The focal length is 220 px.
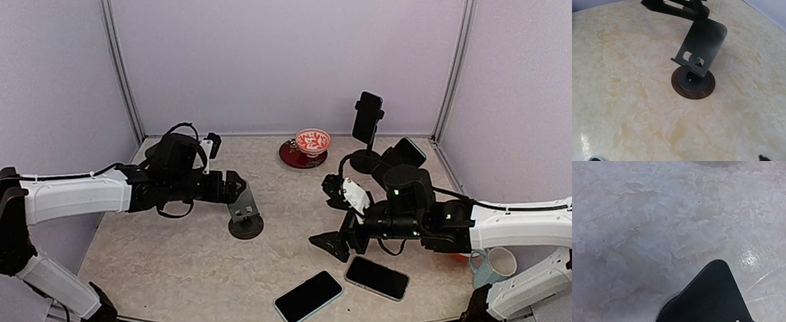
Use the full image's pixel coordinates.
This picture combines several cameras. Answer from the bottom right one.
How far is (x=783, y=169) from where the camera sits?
1.202ft

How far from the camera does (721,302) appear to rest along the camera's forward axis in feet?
0.481

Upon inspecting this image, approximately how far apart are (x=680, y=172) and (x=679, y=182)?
0.019 meters

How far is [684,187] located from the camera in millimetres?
312

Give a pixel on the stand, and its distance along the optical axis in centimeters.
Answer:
(702, 321), 13.8 centimeters

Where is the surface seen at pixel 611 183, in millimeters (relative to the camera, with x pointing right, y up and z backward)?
(-99, 81, -296)

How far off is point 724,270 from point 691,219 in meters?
0.159

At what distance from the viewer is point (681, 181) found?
0.315 meters

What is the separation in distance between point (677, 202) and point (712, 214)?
0.170 ft

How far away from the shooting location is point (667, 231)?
0.913 ft

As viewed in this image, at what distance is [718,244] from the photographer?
282 millimetres

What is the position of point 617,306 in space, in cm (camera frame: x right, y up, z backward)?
(-7.1, -7.3, -23.3)

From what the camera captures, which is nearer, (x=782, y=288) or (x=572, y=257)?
(x=572, y=257)

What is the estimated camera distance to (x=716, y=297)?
0.463ft

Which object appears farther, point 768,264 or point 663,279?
point 768,264

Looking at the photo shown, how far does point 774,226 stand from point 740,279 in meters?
0.107

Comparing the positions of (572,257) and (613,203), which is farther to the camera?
(613,203)

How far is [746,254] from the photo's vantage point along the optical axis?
0.923 feet
